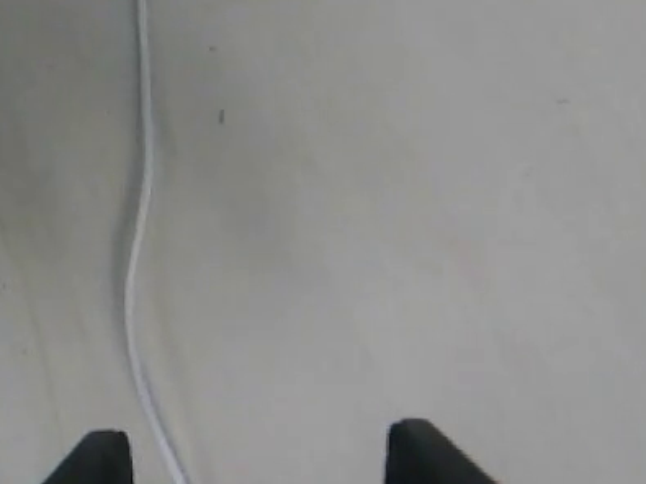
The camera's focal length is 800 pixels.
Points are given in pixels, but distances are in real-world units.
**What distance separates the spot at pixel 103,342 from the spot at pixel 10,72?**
2.8 in

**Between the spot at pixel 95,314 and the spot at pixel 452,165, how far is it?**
3.3 in

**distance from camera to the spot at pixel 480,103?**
7.2 in

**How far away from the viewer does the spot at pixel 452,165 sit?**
7.0 in

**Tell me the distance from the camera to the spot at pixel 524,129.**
7.1 in

